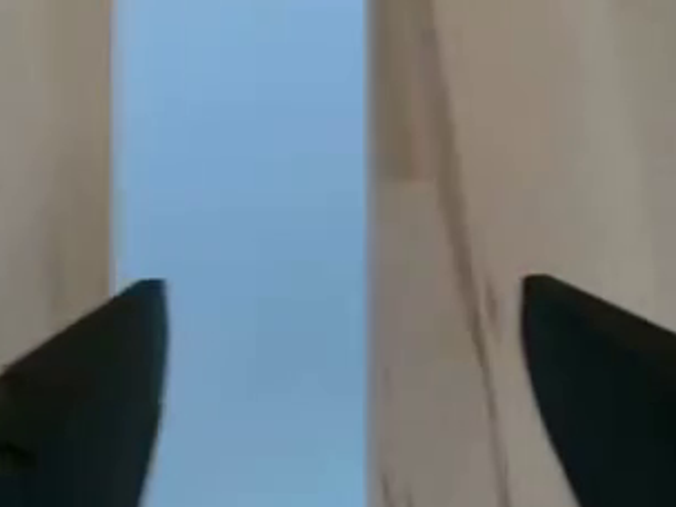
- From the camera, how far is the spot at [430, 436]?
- around 15.3 centimetres
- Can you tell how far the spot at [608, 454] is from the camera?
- around 8.8 centimetres
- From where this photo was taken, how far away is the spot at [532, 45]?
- around 15.8 centimetres
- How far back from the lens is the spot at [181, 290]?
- around 11.0 centimetres
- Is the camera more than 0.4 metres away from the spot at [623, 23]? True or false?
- false
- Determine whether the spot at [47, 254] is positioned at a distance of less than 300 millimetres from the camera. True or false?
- true
